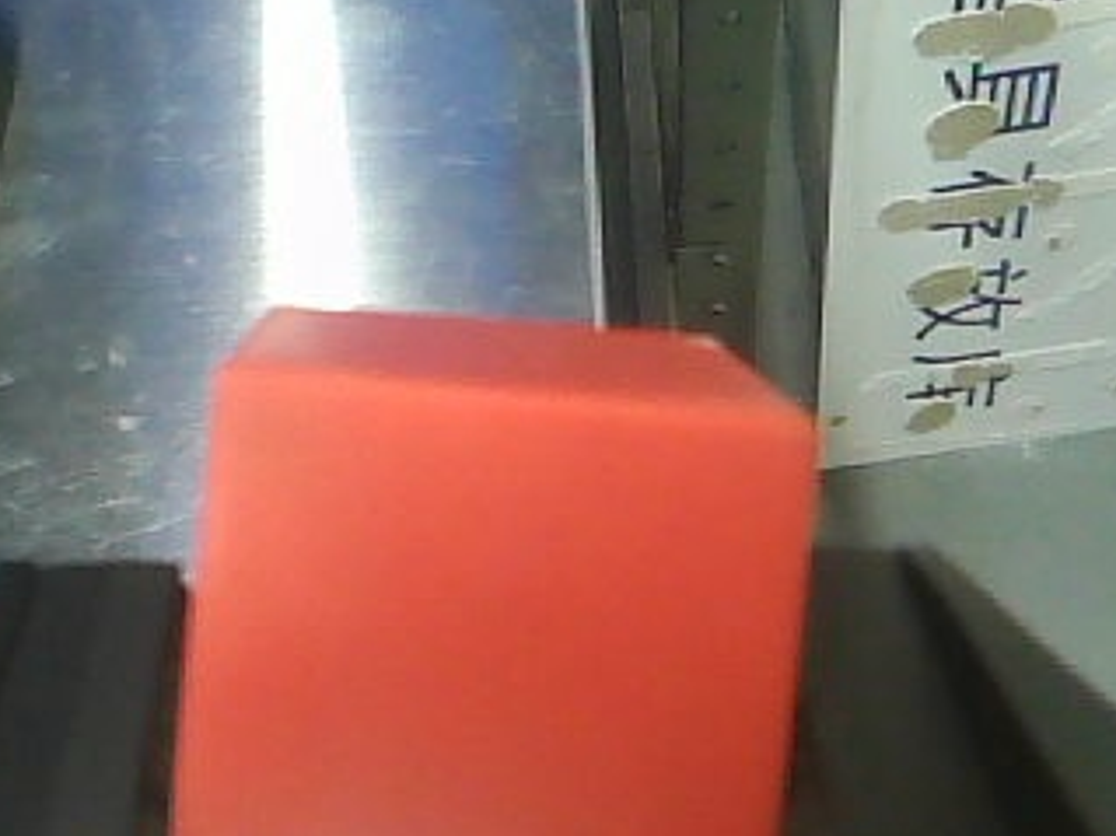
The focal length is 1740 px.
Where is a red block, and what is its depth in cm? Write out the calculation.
Location: (498, 620)
Opposite edges: (192, 626), (795, 682)
Size in pixels = √((795 − 192)² + (682 − 626)²) = 606 px
Real size ≈ 3.2 cm
Distance = focal length × real size / size in pixels = 1740 × 3.2 / 606 = 9.2 cm
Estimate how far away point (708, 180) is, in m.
0.911
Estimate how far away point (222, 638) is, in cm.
9.2
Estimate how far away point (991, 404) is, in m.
1.126
